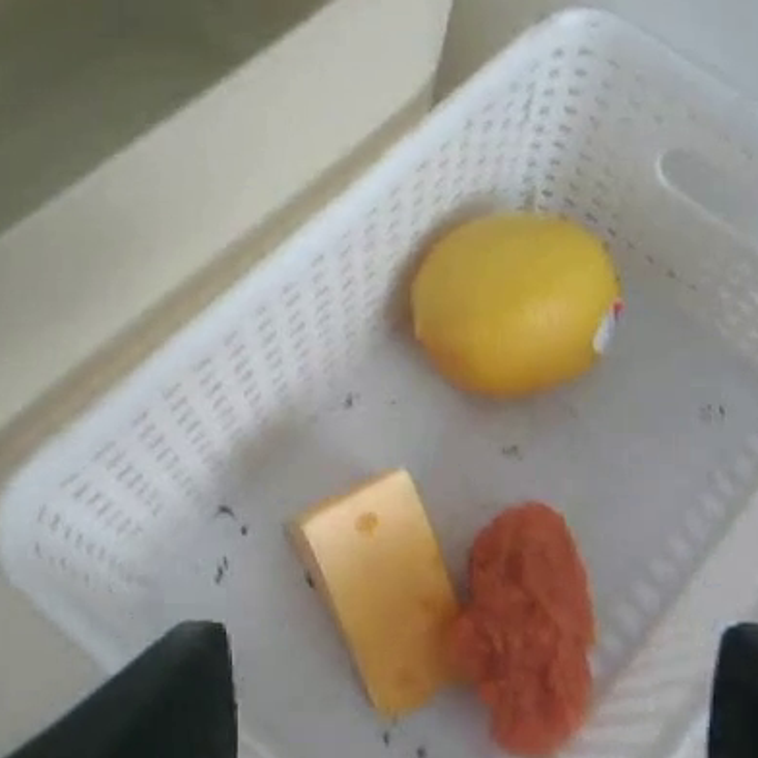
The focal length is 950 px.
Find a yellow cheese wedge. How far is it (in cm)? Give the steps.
Position in the image: (368, 546)
Edges: (345, 496), (438, 689)
Size in the image = √((438 - 345)² + (689 - 496)²) = 214 px
Real size ≈ 6.2 cm
Distance from the camera = focal length × real size / size in the image = 950 × 6.2 / 214 = 27.5 cm
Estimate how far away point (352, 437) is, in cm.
30.2
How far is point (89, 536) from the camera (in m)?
0.235
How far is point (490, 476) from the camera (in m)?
0.302
